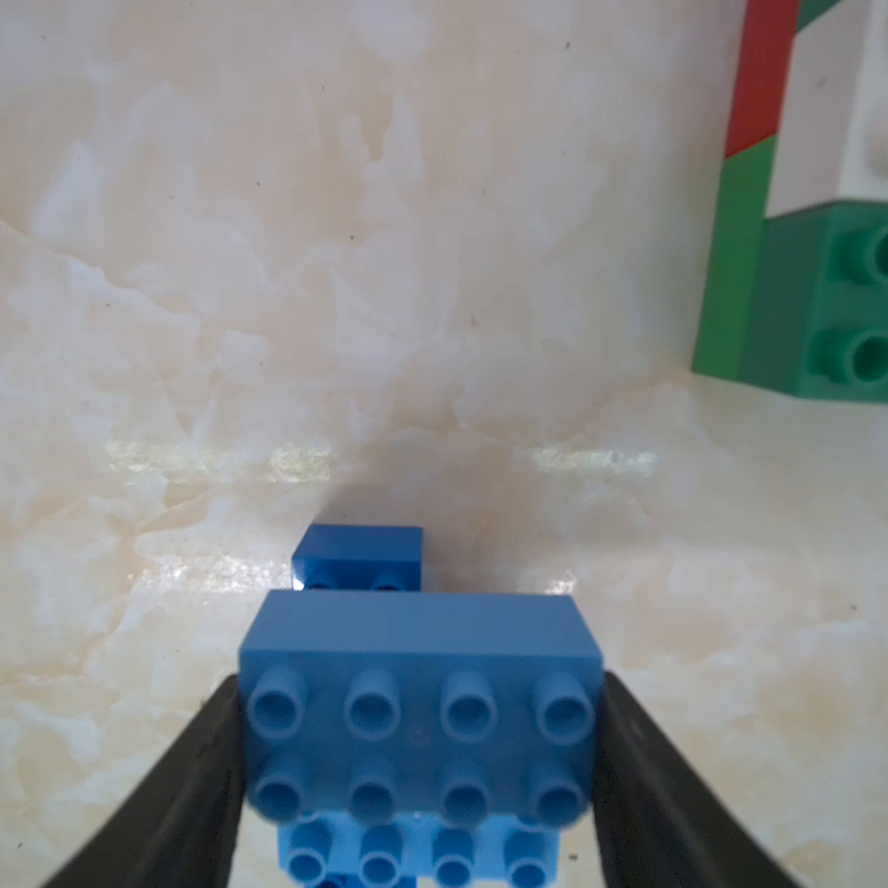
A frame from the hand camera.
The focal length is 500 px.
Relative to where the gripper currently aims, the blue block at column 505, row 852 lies 0.016 m to the right and 0.020 m down.
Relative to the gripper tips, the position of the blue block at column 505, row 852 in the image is lower.
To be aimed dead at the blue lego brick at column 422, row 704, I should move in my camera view up.
